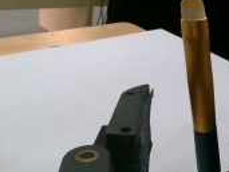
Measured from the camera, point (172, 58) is 20.3 inches away.
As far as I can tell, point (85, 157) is 2.9 inches from the camera.
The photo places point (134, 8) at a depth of 59.6 inches.
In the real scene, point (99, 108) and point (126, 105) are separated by 10.4 inches, point to point.
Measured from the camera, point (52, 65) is 16.9 inches away.
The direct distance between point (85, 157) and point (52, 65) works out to 14.5 inches.
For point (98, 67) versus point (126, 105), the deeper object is point (98, 67).
